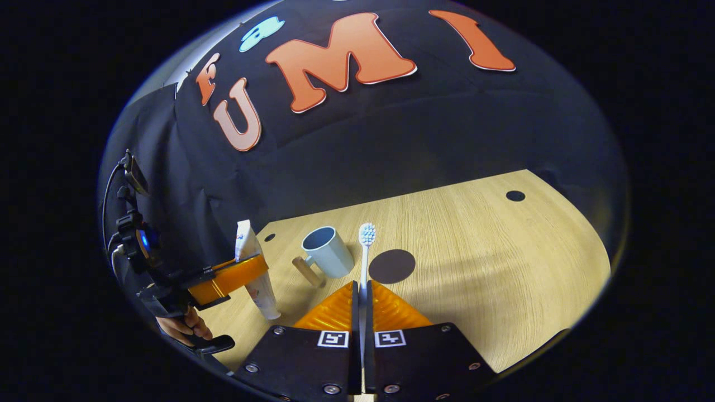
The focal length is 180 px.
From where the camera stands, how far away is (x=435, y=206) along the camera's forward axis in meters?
0.442

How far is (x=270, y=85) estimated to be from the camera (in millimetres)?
368

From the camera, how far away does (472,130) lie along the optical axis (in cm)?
35.8

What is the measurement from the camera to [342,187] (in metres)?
0.585

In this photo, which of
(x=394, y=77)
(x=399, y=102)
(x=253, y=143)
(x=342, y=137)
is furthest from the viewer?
(x=253, y=143)

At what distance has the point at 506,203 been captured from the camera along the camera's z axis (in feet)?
1.071

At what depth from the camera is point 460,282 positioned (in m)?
0.220

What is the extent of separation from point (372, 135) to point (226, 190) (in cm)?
72.0

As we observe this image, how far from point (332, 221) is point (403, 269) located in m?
0.336

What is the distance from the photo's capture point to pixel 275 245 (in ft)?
1.833

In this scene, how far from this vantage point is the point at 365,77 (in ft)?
1.064

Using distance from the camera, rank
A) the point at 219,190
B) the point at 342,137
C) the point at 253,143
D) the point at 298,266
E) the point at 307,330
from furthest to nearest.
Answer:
the point at 219,190 → the point at 253,143 → the point at 342,137 → the point at 298,266 → the point at 307,330

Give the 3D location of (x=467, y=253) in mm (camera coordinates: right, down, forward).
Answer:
(194, 96, 267)

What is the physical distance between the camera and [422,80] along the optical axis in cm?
30.1

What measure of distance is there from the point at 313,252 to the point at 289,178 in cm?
40.2

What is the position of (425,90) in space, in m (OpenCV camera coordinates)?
(0.159, -0.312, 0.319)

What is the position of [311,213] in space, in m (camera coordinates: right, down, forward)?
(-0.189, 0.036, 0.702)

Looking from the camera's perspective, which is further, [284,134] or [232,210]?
[232,210]

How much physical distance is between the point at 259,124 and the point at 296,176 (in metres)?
0.250

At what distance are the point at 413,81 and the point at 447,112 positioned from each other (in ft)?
0.400

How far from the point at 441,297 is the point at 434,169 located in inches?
15.42

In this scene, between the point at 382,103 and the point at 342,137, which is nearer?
the point at 382,103

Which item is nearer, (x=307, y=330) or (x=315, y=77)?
(x=307, y=330)
